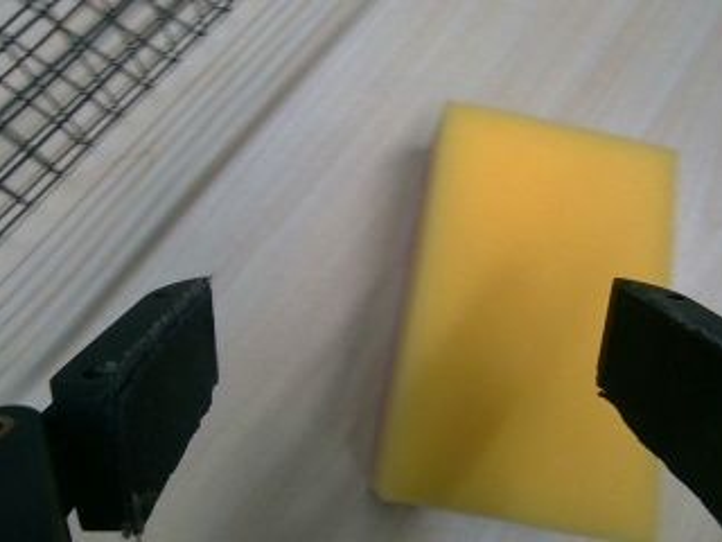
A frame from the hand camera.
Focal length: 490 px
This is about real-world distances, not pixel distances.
Query: Tell me the distance between the spot at column 109, row 416 and the spot at column 159, row 513. A rough figure will do. Tell me briefly.
Result: Roughly 4 inches.
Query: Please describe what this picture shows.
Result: The picture shows a yellow sponge lying on a pale, wood-grained surface between two black gripper fingers, with part of a dark wire mesh visible in the upper left corner.
Query: If you measured straight from the sponge at column 544, row 317 to the spot at column 163, row 269 with a ruler, what would you get? A rough figure will do. Tell me briefly.
Result: Around 4 inches, point to point.
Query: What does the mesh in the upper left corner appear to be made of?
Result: The mesh appears to be made of dark metal wire.
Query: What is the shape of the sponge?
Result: The sponge is a rectangular block.
Query: Would you say the spot at column 163, row 269 is behind the sponge at column 544, row 317, depth-wise, from the camera's view?
Result: Yes
